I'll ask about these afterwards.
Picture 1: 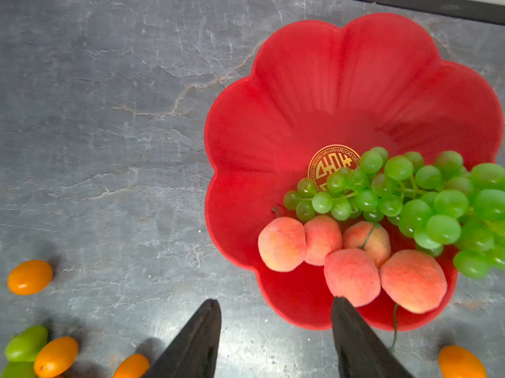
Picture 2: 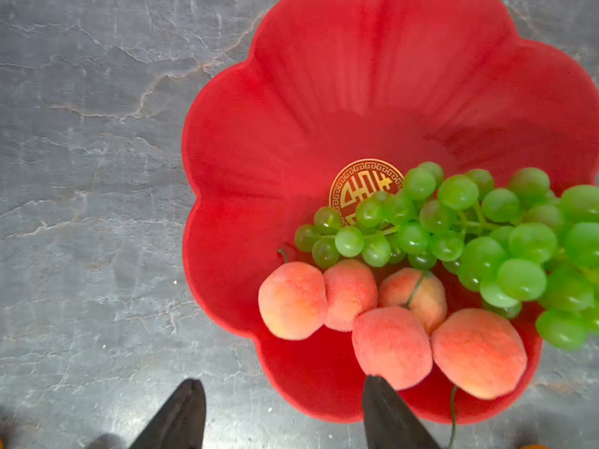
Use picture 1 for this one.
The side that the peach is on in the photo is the right.
